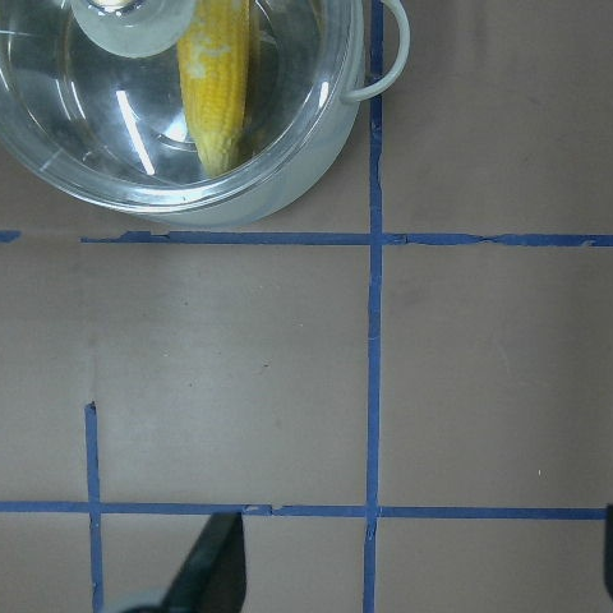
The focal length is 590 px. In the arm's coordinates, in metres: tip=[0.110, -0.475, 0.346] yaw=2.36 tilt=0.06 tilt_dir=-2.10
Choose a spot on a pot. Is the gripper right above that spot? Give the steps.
Pot: pixel (309, 153)
Going straight down, the gripper lands at: (398, 359)
Gap right in the image ≈ -0.059 m
Gap up in the image ≈ 0.152 m
Image right, in the arm's axes = (cos(yaw), sin(yaw)) = (cos(2.36), sin(2.36)) = (-0.710, 0.704)
Image up, in the arm's axes = (-sin(yaw), cos(yaw)) = (-0.704, -0.710)
Move = gap right · image right + gap up · image up = -0.059 · (-0.710, 0.704) + 0.152 · (-0.704, -0.710) = (-0.065, -0.149) m
New position = tip + move = (0.110, -0.475) + (-0.065, -0.149) = (0.045, -0.624) m
Distance to move = √((-0.065)² + (-0.149)²) = 0.163 m
Lined up (within 0.02 m)? 0.163 ≥ 0.02, so no
